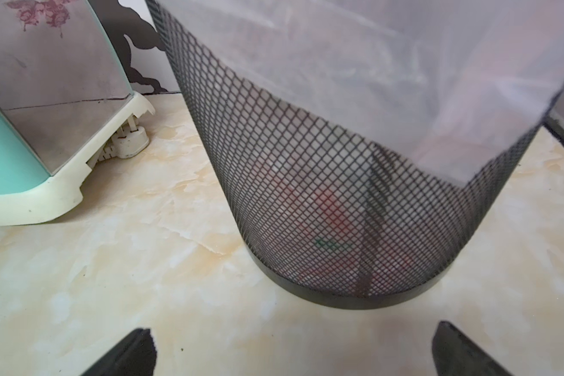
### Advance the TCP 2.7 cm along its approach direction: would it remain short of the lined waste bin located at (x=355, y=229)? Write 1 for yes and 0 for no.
1

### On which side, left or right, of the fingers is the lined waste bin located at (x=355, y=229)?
Right

